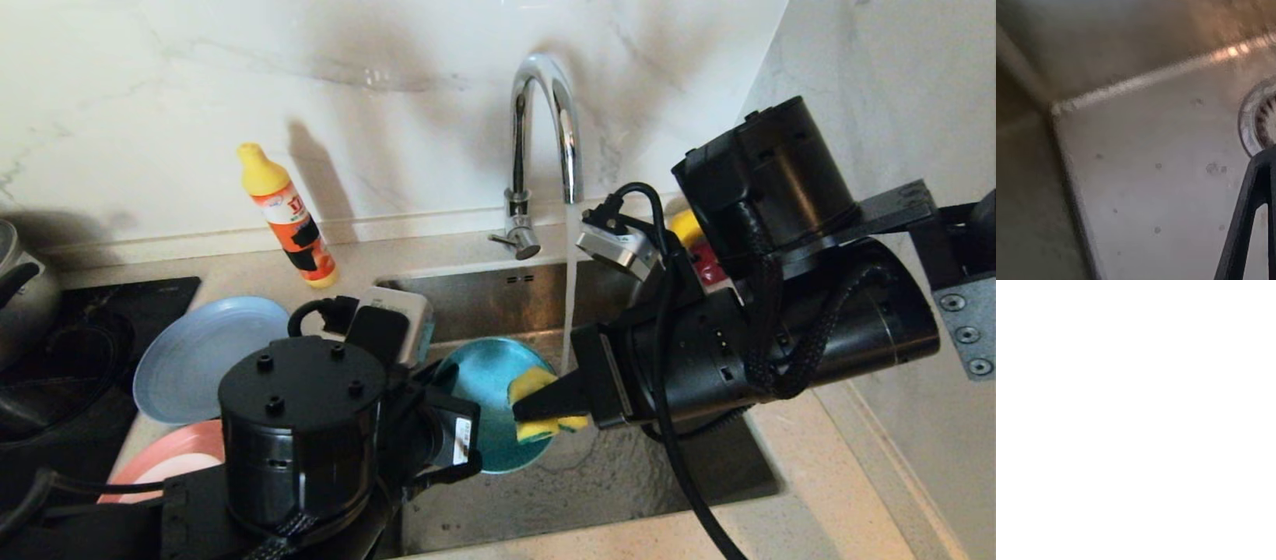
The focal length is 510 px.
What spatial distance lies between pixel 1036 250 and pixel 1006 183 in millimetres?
52

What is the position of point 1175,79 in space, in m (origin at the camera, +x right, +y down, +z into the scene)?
(0.044, -0.064, 0.560)

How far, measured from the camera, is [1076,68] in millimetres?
523

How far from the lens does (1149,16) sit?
0.487 m

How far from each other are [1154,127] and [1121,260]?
5.54 inches

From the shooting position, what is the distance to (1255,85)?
544 mm

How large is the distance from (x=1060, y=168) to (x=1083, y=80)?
3.59 inches

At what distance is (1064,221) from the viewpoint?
0.484m

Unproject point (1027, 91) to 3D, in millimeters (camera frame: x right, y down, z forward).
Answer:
(-98, -44, 517)

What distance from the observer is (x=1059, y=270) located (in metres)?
0.414

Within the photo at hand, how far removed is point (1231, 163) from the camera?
518 millimetres

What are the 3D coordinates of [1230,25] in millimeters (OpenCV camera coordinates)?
(97, -116, 527)

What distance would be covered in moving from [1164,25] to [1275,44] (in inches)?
5.31

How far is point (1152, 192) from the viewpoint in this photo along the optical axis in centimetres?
52.0

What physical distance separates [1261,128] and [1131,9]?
174 mm

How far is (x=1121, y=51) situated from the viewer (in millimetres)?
519

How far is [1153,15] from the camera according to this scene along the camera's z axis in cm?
48.8
